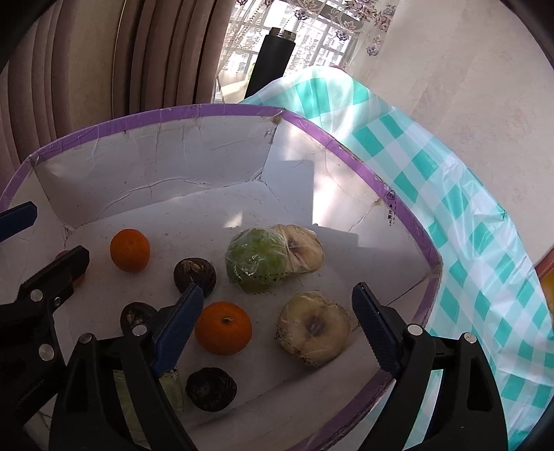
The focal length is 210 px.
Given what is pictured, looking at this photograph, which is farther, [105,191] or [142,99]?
[142,99]

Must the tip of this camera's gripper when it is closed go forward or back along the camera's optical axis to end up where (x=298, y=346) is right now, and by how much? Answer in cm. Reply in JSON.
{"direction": "forward", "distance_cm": 2.2}

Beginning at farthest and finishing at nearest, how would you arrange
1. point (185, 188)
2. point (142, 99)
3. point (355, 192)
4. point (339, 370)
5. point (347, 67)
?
point (347, 67) → point (142, 99) → point (185, 188) → point (355, 192) → point (339, 370)

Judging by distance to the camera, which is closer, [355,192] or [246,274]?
[246,274]

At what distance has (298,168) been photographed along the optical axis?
0.822 ft

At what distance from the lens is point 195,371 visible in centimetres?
13.9

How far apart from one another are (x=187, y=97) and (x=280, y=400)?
77.9 centimetres

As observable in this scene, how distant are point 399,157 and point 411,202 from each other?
11.1 centimetres

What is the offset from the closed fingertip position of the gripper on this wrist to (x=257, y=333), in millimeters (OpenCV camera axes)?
(-20, 57, 47)

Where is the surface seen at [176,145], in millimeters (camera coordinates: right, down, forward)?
(-112, -92, 200)

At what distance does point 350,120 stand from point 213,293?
13.32 inches

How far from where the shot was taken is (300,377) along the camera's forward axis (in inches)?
5.90

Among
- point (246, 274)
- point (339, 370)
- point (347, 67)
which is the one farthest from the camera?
point (347, 67)

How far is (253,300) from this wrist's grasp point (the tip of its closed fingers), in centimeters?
7.8

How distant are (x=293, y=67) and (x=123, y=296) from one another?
128.6cm

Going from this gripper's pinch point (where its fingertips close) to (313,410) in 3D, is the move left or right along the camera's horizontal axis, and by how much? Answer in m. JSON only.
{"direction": "right", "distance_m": 0.018}

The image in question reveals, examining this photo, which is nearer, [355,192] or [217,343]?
[217,343]

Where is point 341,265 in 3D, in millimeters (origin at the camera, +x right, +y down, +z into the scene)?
(72, 40, 233)

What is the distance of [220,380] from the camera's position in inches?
4.76

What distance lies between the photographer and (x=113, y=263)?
17.0 cm

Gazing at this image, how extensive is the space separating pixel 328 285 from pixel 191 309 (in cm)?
16.9

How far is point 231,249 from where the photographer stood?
0.18 m

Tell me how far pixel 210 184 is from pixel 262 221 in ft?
0.28

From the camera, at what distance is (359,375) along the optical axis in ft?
0.31

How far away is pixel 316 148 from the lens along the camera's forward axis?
22.4cm

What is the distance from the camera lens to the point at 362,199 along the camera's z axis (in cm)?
20.0

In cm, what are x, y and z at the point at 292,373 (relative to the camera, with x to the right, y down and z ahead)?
(1.2, 12.7, 15.9)
